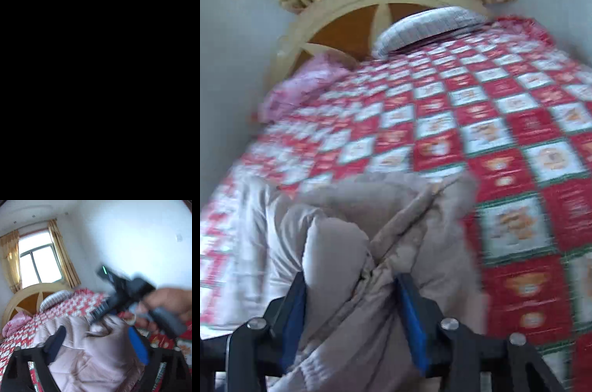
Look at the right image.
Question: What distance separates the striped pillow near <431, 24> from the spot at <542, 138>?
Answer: 0.993 metres.

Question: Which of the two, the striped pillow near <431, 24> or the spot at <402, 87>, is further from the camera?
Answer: The striped pillow near <431, 24>.

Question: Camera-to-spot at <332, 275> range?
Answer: 0.107 metres.

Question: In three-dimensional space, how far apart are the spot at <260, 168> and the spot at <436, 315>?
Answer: 0.851 metres.

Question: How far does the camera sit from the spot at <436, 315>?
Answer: 0.082 metres.

